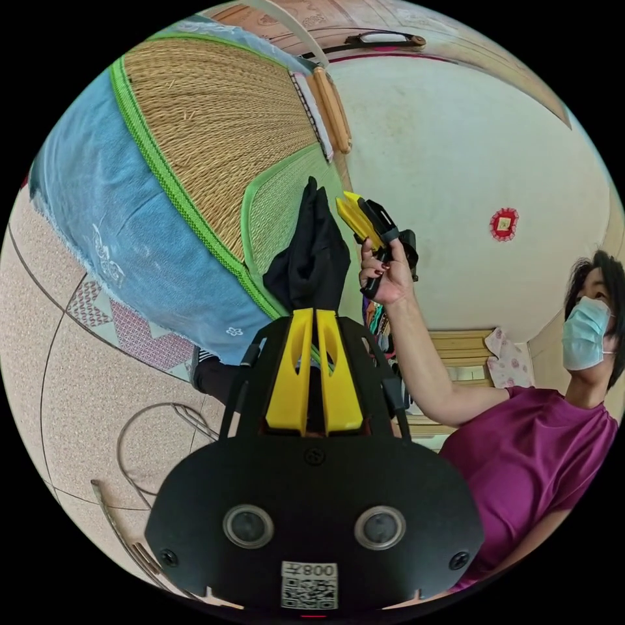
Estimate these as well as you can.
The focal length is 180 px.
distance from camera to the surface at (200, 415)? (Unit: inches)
34 in
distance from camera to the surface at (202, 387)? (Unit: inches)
30 in
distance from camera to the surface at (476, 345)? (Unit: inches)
90 in
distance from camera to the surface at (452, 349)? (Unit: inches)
96 in
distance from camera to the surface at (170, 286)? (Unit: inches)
8 in
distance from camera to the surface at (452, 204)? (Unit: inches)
43 in
